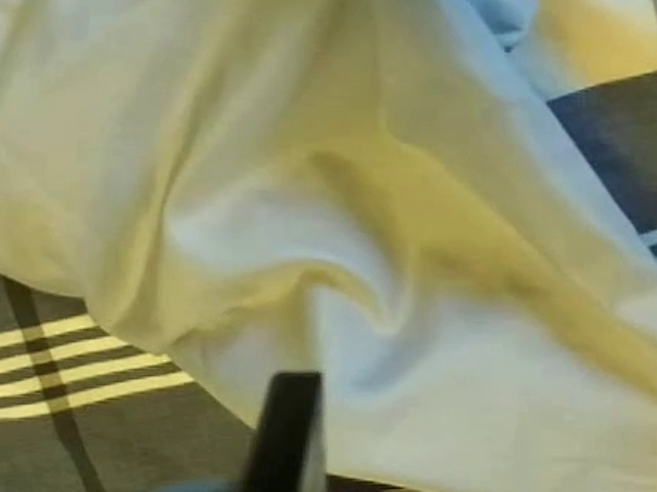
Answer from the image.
Looking through the camera, pixel (447, 88) is about 34.4 centimeters away.
Pixel (447, 88) and pixel (346, 317) are 9.1 centimeters apart.
Measured in 3D, the distance from pixel (318, 237) to pixel (604, 221) is 9.7 centimeters.
Pixel (318, 237) sits 37.3 centimeters from the camera.
The depth of pixel (86, 119) is 34.4 centimeters.
The vector from pixel (86, 119) to pixel (374, 332) has a length of 12.3 centimeters.
